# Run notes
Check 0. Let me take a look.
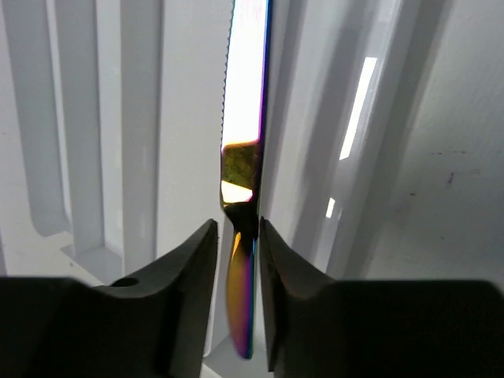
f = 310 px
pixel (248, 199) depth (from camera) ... 5.1 in.
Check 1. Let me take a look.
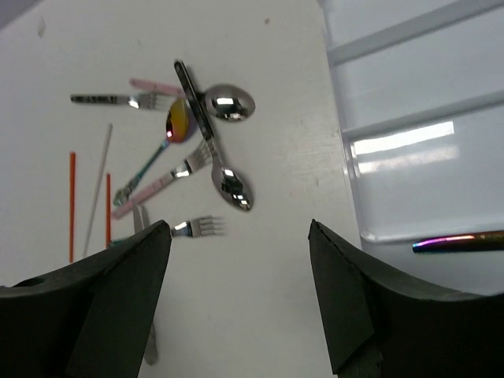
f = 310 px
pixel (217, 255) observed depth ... 15.2 in.
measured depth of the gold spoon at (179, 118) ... 15.2 in.
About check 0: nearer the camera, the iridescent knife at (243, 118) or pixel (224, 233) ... The iridescent knife at (243, 118).
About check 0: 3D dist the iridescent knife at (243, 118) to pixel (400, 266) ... 4.7 in.
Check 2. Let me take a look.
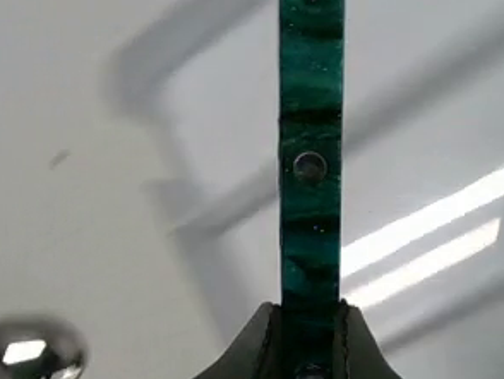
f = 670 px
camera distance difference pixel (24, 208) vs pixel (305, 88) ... 10.4 in.
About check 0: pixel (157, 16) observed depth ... 8.4 in.
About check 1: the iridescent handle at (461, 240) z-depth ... 10.3 in.
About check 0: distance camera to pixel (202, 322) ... 4.1 in.
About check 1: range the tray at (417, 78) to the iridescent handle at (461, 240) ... 5.9 in.
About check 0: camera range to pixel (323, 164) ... 7.0 in.
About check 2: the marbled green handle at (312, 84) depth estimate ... 4.4 in.
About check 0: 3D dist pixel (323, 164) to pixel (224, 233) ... 3.5 in.
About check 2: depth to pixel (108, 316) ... 13.5 in.
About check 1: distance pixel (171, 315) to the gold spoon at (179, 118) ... 10.4 in.
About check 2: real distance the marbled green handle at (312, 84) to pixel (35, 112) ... 11.5 in.
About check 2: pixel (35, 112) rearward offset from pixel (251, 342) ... 10.1 in.
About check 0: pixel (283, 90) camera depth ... 7.1 in.
